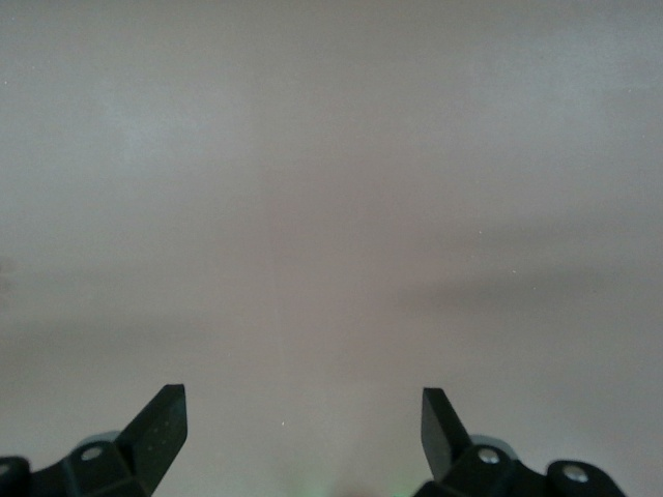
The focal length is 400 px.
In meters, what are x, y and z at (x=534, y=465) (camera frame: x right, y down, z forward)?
(0.330, 0.356, 0.655)

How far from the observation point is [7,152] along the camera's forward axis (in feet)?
1.807

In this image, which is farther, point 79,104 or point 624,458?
point 624,458

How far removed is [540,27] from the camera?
0.509 meters

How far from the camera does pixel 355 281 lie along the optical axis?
1.925ft

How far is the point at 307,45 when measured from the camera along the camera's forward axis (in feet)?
1.693

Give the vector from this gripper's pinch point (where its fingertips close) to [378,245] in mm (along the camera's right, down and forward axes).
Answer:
(74, -66, 411)

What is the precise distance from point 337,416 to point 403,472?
0.153 metres

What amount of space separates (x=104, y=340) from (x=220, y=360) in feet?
0.594

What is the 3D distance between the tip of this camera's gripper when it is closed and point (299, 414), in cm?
51.8

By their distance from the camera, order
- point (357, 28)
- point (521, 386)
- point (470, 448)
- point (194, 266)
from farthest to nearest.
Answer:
point (521, 386)
point (194, 266)
point (357, 28)
point (470, 448)

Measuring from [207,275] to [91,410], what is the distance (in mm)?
307

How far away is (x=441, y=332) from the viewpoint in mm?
604

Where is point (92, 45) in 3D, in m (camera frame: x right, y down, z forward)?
(-0.315, -0.268, 0.518)

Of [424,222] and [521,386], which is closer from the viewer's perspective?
[424,222]

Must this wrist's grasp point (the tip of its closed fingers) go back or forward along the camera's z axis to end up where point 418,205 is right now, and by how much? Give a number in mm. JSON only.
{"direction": "forward", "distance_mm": 398}

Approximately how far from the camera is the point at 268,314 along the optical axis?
1.969 ft

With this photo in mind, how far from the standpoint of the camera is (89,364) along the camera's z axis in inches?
24.50

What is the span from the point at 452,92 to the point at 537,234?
0.233 meters

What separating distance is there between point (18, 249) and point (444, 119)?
63.7cm

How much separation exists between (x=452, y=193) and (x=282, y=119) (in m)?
0.253

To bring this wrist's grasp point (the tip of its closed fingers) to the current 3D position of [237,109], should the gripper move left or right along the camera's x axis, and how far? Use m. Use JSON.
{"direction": "left", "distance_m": 0.118}

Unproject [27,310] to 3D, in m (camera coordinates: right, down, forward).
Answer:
(-0.466, 0.091, 0.603)

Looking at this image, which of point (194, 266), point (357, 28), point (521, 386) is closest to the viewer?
point (357, 28)

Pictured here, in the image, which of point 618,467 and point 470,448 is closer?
point 470,448

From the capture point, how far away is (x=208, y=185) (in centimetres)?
55.8

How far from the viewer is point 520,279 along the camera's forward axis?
0.584 m
